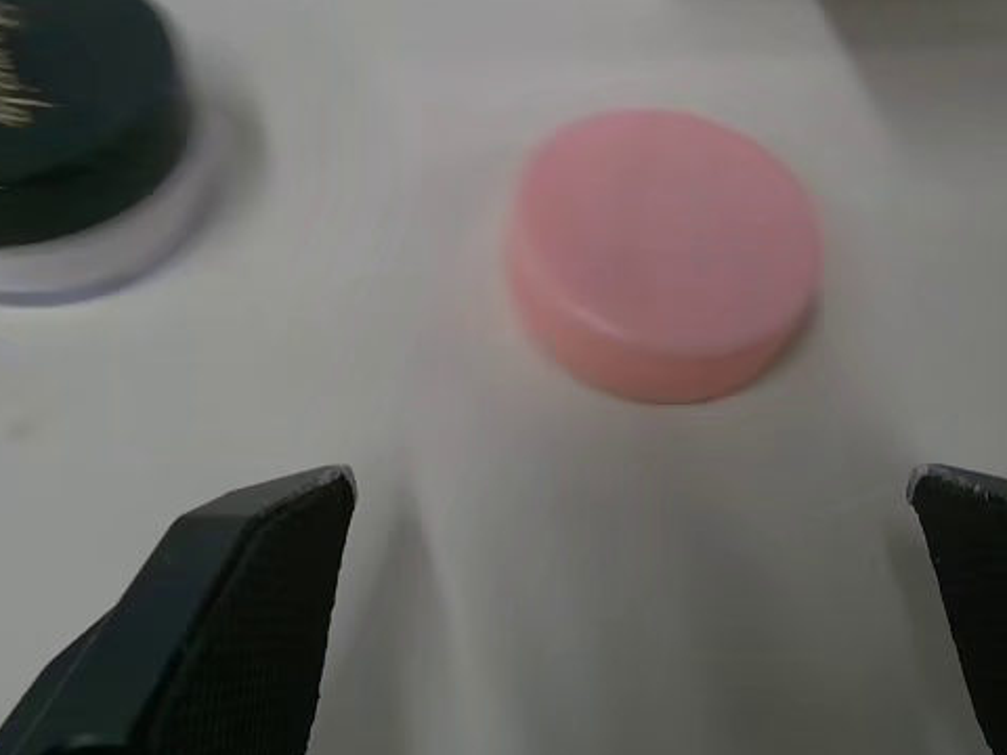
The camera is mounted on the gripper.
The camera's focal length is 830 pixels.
**Question:** Tell me the width of the loose sponge in the real world. In mm, please. Return JSON.
**Answer:** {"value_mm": 52}

